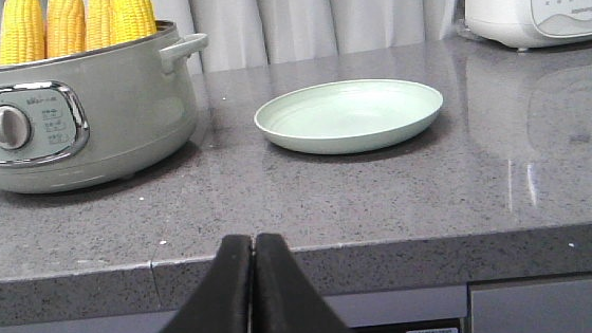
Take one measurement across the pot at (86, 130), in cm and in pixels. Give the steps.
Actual span ≈ 12.1 cm
Edge pixels: (73, 54), (95, 183)
Apparent span = √((95 − 73)² + (183 − 54)²) = 131 px
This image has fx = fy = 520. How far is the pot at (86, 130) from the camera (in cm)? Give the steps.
Distance = focal length × actual span ÷ apparent span = 520 × 12.1 ÷ 131 = 48.0 cm
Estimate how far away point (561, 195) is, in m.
0.381
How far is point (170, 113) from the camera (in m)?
0.529
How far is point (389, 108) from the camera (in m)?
0.593
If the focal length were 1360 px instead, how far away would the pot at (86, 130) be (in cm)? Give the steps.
Distance = focal length × actual span ÷ apparent span = 1360 × 12.1 ÷ 131 = 125.6 cm
